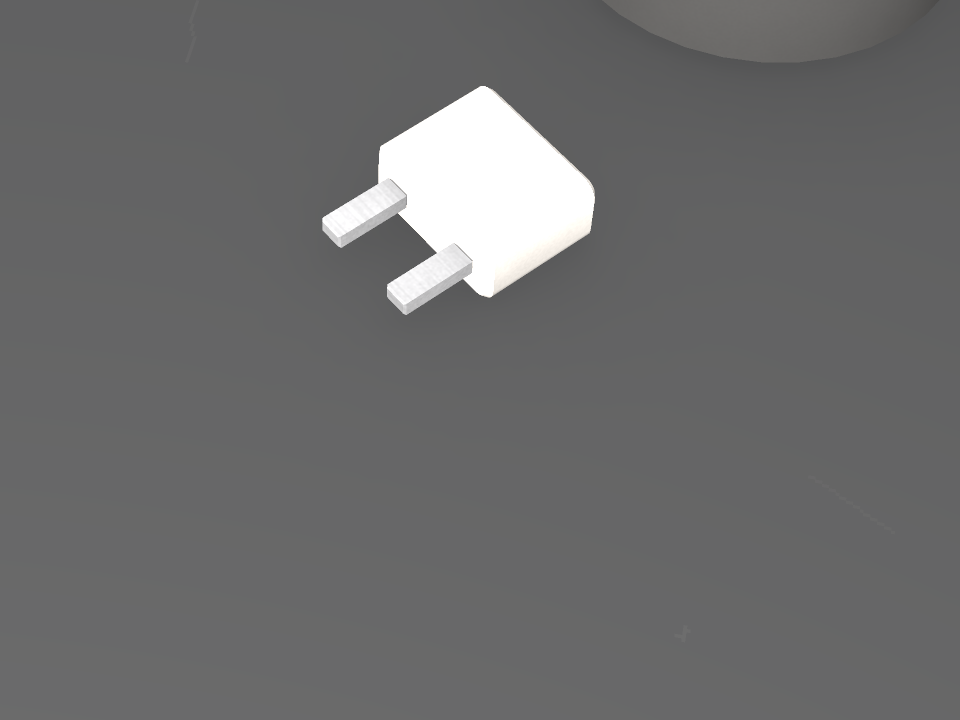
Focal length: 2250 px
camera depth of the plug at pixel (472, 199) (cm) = 47
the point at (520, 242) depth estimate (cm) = 47
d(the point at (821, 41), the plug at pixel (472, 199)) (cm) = 10
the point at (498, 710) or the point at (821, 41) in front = point at (498, 710)
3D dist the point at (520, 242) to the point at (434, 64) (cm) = 7
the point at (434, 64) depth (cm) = 51
